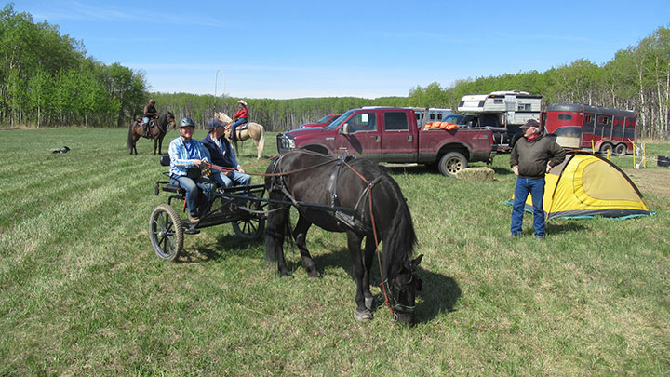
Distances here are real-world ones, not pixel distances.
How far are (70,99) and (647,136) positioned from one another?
73.4 m

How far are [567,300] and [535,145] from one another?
299 centimetres

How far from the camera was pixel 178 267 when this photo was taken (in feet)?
17.7

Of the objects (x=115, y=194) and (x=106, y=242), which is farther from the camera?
(x=115, y=194)

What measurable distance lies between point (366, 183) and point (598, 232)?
17.8 feet

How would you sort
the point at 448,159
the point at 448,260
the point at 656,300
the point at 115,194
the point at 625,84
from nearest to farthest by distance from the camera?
the point at 656,300 < the point at 448,260 < the point at 115,194 < the point at 448,159 < the point at 625,84

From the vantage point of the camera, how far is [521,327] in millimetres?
4035

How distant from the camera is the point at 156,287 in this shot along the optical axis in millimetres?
4777

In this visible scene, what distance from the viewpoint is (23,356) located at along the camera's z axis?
131 inches

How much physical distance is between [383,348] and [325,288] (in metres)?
1.36

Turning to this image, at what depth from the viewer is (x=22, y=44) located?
51.6 meters

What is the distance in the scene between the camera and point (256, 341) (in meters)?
3.73

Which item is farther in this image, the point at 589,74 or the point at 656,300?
the point at 589,74

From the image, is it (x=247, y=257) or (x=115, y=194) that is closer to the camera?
(x=247, y=257)

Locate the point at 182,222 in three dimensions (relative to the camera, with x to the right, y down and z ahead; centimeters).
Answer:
(-214, 48, 548)

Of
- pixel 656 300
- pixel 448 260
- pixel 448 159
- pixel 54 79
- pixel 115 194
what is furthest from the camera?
pixel 54 79

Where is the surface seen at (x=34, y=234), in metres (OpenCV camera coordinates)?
(-4.88, 0.74, 6.33)

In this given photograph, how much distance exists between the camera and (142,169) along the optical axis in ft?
43.4

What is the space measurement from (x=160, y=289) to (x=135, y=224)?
9.50 ft

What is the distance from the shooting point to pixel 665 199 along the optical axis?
987 cm

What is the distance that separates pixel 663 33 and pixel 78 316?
168 feet

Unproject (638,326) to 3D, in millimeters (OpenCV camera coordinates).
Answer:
(3185, 1444, 4078)

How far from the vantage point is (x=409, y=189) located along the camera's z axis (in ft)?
34.6
